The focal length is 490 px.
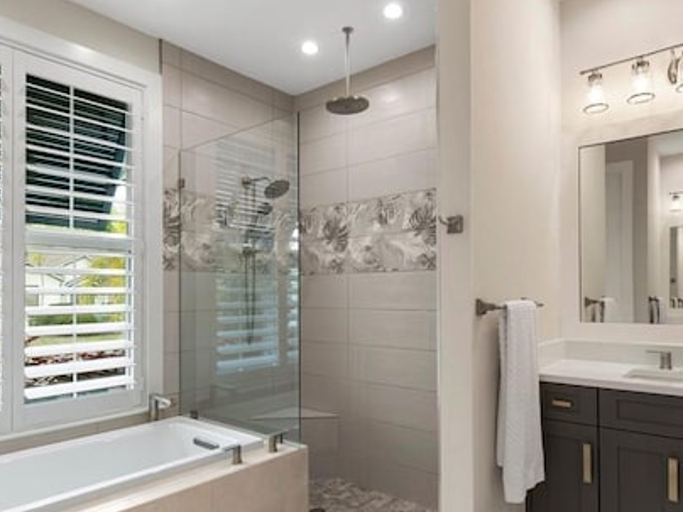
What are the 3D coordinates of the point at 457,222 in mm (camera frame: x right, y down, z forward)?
(419, -117, 1757)

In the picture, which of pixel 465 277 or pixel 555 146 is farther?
pixel 555 146

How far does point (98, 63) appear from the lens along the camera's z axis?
2787 mm

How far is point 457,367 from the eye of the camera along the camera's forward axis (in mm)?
1738

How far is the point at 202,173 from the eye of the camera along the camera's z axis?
9.85 feet

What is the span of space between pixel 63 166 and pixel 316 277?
1.70m

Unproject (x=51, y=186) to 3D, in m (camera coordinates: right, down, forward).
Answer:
(-1.47, -0.34, 2.58)

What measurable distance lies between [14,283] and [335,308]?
186cm

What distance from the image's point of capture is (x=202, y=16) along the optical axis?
9.24 feet

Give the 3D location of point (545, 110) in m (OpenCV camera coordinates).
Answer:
(1.01, -0.71, 2.44)

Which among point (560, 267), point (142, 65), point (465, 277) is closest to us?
point (465, 277)

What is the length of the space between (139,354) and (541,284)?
222 cm

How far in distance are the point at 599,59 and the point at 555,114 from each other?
1.05 ft

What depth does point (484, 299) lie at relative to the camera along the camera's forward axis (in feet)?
5.90

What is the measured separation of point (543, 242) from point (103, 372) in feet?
7.94

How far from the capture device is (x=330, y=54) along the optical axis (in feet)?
10.6

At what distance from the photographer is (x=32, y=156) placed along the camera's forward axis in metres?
2.51

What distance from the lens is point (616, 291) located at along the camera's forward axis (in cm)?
235

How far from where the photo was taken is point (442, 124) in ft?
6.05

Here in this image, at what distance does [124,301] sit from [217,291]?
1.66 feet

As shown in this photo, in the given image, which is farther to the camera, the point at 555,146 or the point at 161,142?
the point at 161,142

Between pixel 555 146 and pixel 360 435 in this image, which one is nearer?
pixel 555 146

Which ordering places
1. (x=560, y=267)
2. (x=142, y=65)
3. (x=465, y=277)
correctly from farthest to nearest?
(x=142, y=65), (x=560, y=267), (x=465, y=277)
